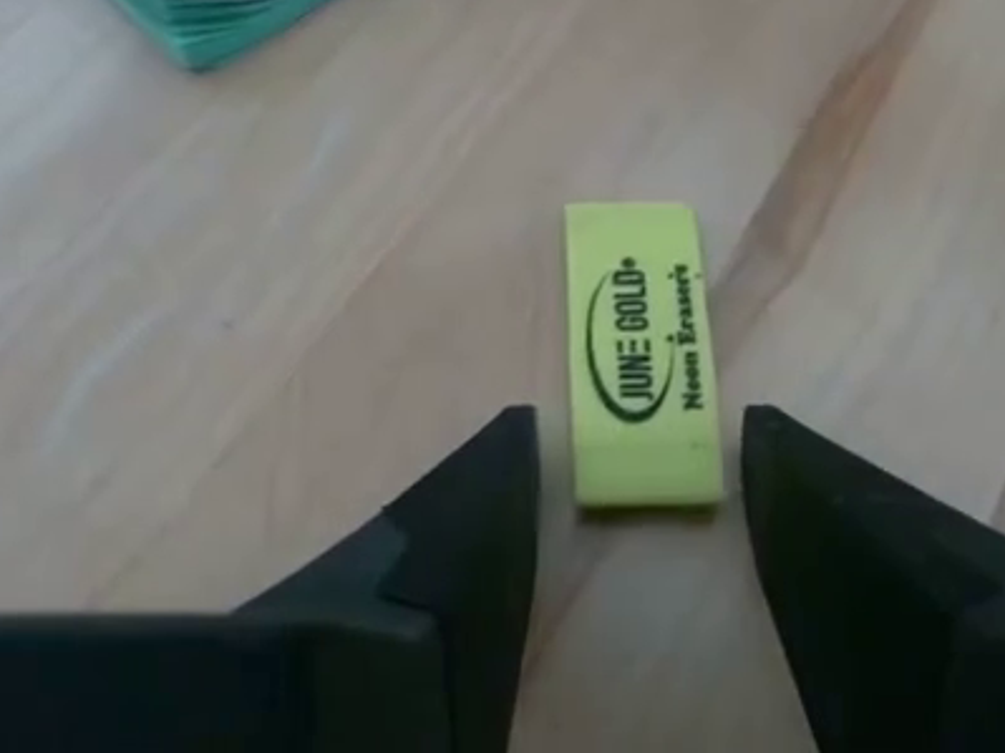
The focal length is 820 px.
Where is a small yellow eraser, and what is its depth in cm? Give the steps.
Position in the image: (648, 459)
Edge pixels: (569, 358), (712, 351)
Size in the image = √((712 − 569)² + (358 − 351)²) = 143 px
Physical size ≈ 1.9 cm
Depth = focal length × physical size ÷ size in the image = 820 × 1.9 ÷ 143 = 10.9 cm
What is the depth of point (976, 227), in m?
0.116
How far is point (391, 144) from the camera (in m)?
0.130
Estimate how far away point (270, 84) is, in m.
0.138
